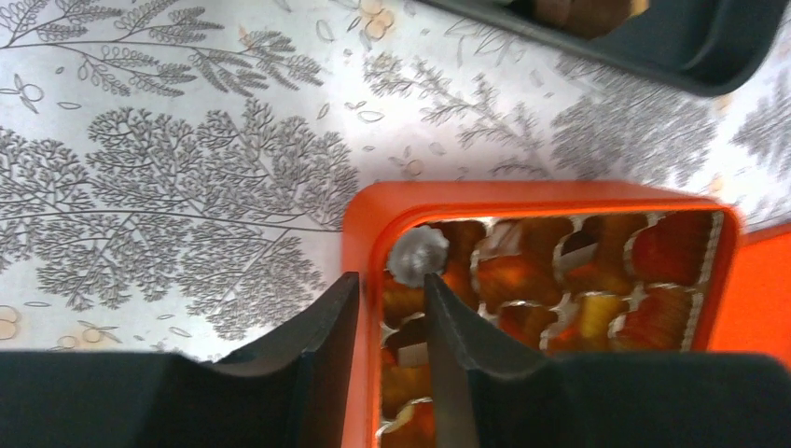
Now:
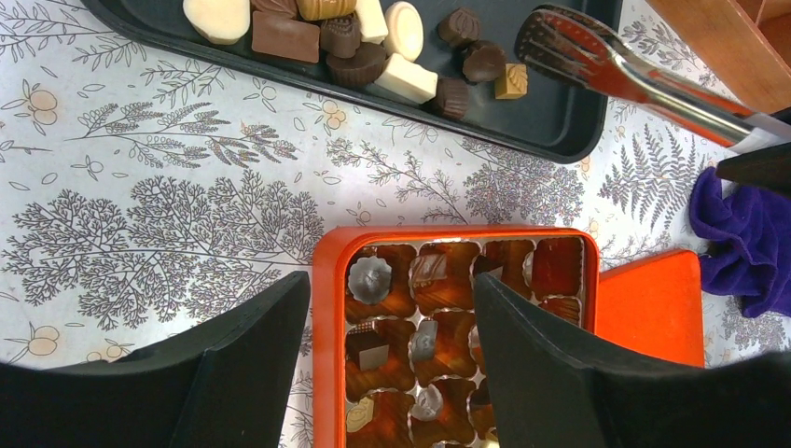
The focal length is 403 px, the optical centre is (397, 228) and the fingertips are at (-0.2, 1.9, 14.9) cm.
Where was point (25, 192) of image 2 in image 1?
out of view
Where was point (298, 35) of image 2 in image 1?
out of view
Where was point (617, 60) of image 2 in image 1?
out of view
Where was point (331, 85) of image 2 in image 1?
out of view
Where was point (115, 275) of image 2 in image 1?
[81, 244]
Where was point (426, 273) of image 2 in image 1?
[493, 249]
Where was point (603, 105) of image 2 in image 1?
[781, 6]
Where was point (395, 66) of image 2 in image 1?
out of view
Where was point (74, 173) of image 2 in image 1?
[2, 101]
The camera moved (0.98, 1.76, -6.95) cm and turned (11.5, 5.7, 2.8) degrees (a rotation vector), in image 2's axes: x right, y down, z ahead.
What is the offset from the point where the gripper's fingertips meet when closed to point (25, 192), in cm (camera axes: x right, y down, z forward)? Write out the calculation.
Match in image 1: out of view, so can't triangulate
Depth ~ 19.1 cm
Right of the camera ~ -17.9 cm
Down from the camera ~ -1.7 cm
From the fingertips = (right, down, depth) - fingertips = (-17.9, -1.7, 19.1) - (-0.2, 1.9, 14.9) = (-17.7, -3.6, 4.2) cm
Is that point where the fingertips would close? no
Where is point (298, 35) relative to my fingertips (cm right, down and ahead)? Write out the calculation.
Match in image 1: out of view, so can't triangulate
Depth ~ 22.0 cm
Right of the camera ~ -5.5 cm
Down from the camera ~ -10.7 cm
From the fingertips = (right, down, depth) - fingertips = (-5.5, -10.7, 22.0) - (-0.2, 1.9, 14.9) = (-5.3, -12.6, 7.1) cm
Is that point where the fingertips would close? no
